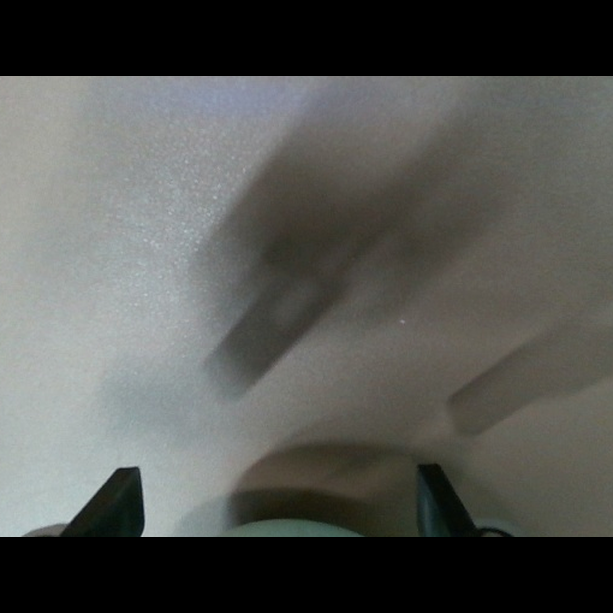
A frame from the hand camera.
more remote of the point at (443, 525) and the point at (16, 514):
point at (16, 514)
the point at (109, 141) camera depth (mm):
129
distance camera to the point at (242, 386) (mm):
173
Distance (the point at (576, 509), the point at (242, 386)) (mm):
138
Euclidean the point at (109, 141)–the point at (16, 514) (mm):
227
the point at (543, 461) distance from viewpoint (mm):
168
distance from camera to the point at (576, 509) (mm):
179
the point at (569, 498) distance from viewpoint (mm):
176
